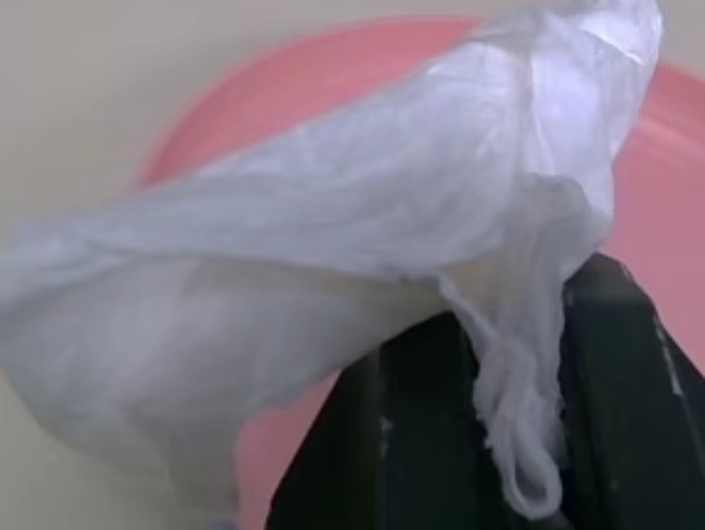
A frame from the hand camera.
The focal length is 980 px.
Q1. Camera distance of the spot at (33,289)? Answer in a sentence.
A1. Looking through the camera, the spot at (33,289) is about 7.8 centimeters away.

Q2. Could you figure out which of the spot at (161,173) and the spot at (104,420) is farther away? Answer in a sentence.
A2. Between the spot at (104,420) and the spot at (161,173), the one that lies farther from the camera is the spot at (161,173).

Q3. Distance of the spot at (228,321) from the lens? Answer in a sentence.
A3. Seen from the camera, the spot at (228,321) lies at a depth of 7.7 centimeters.

